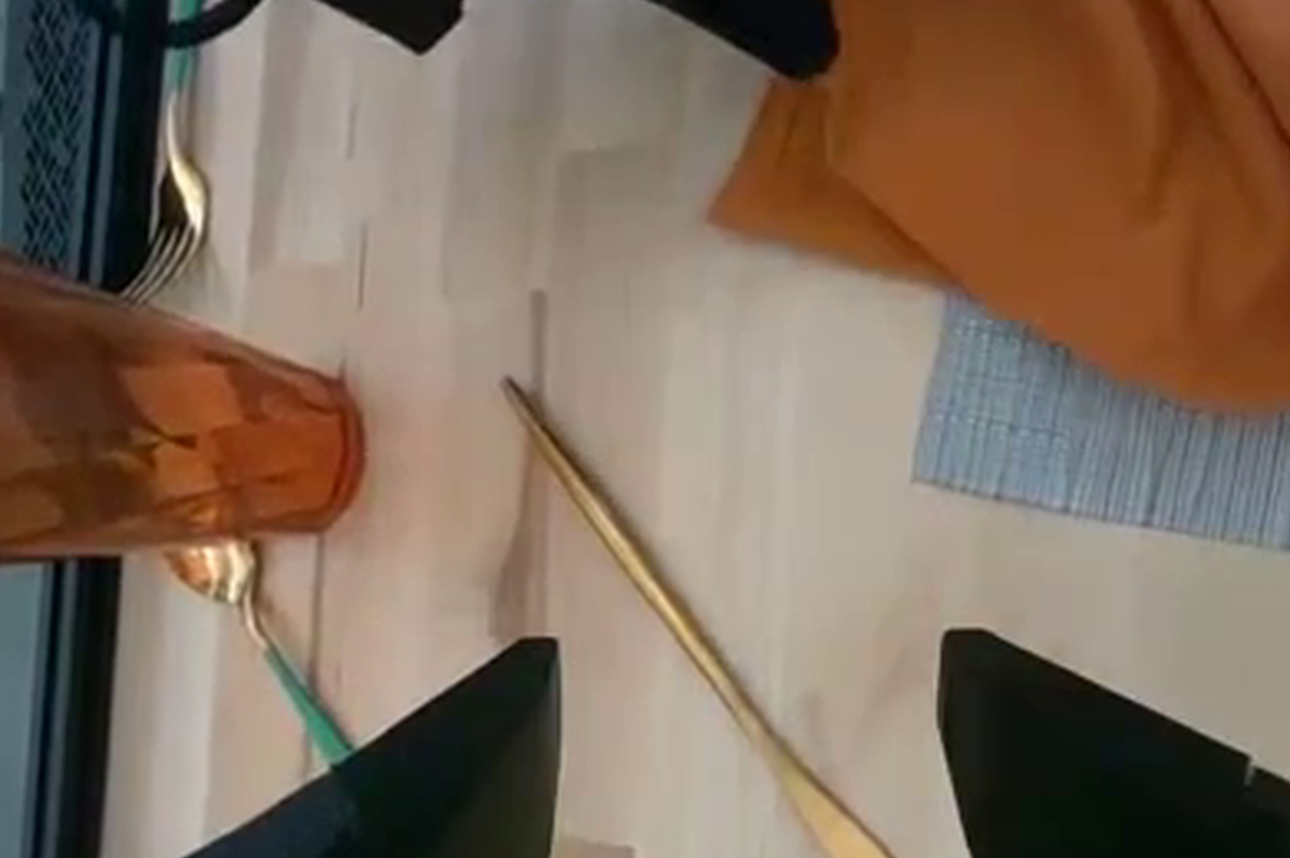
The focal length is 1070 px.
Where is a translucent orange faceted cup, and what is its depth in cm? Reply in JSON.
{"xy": [28, 433], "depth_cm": 25.8}
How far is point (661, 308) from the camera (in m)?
0.34
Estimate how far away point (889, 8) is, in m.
0.31
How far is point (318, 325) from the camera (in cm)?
39.1
